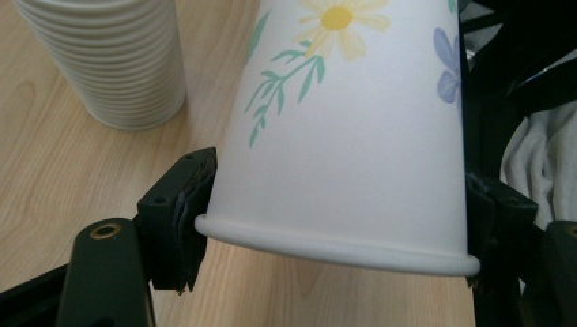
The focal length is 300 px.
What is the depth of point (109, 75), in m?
0.16
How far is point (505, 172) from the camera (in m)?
0.27
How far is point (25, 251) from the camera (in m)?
0.17
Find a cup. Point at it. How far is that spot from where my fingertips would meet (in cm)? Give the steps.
Where the fingertips would meet: pixel (314, 168), depth ~ 11.2 cm
Cup: pixel (354, 136), depth ~ 6.3 cm
Forward = object depth - fingertip depth = 6.3 - 11.2 = -4.9 cm
Right of the fingertips ~ 0.4 cm
Down from the fingertips ~ -0.8 cm
Total distance = sqrt(forward**2 + right**2 + down**2) = sqrt((-4.9)**2 + 0.4**2 + (-0.8)**2) = 5.0 cm
